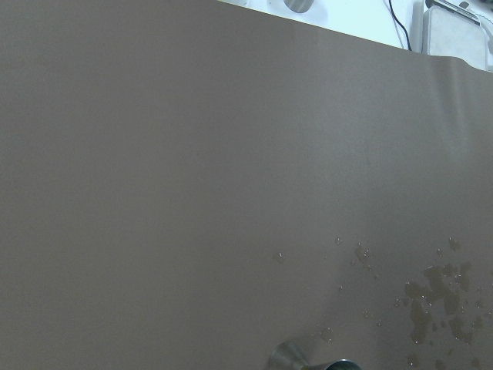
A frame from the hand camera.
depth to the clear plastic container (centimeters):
69.8
